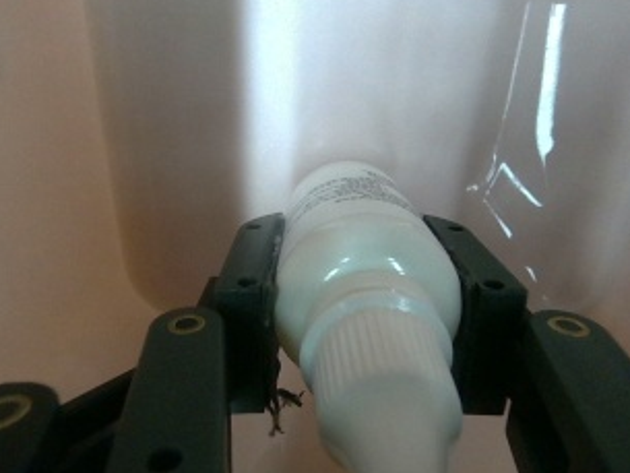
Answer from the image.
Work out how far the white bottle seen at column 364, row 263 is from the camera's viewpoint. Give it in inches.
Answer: The camera is 2.9 in from the white bottle seen at column 364, row 263.
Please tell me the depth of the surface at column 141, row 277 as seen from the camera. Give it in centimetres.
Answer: Estimated at 13.7 cm.
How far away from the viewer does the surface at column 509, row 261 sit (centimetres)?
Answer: 13.1 cm.
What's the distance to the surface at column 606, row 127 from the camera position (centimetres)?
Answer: The surface at column 606, row 127 sits about 11.3 cm away.
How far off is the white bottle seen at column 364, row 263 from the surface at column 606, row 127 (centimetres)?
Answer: Approximately 8.2 cm.
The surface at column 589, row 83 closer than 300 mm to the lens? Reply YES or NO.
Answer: YES.
